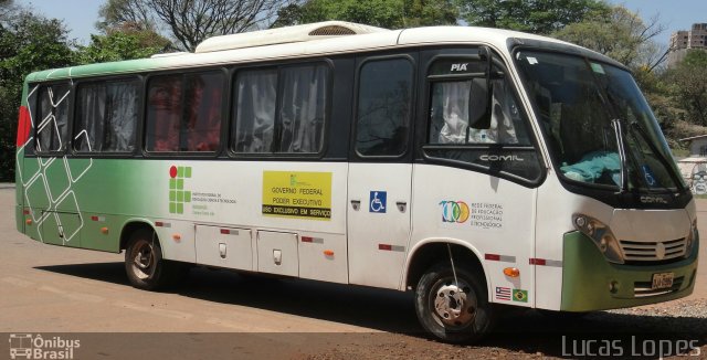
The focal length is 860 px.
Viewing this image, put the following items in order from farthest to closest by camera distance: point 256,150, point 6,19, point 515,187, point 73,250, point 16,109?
1. point 6,19
2. point 16,109
3. point 73,250
4. point 256,150
5. point 515,187

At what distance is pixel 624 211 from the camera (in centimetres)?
747

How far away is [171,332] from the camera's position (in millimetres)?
8602

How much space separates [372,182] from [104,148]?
4932 millimetres

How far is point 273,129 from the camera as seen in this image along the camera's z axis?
32.3 ft

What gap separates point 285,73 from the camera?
9789 mm

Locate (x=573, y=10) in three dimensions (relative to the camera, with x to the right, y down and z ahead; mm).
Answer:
(16046, -12346, 62719)

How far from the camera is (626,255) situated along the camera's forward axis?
7512 mm

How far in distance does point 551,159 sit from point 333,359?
254cm

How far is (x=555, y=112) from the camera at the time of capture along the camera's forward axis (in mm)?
7738

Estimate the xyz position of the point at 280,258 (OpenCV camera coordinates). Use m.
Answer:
(-0.82, 0.88, 9.65)

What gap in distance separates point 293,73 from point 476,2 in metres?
54.2

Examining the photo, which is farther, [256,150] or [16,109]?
[16,109]

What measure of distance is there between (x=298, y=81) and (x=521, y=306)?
371 cm

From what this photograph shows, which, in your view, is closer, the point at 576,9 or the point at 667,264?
the point at 667,264

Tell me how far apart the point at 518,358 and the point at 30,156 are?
28.9 feet

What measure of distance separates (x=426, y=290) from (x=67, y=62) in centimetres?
3973

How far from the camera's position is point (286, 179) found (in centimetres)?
956

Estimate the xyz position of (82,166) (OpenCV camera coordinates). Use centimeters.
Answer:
(-385, -20, 1223)

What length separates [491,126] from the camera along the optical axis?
788cm

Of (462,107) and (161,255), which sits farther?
(161,255)

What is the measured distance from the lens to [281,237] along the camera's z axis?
31.5ft

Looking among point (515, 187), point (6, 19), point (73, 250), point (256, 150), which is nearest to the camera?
point (515, 187)
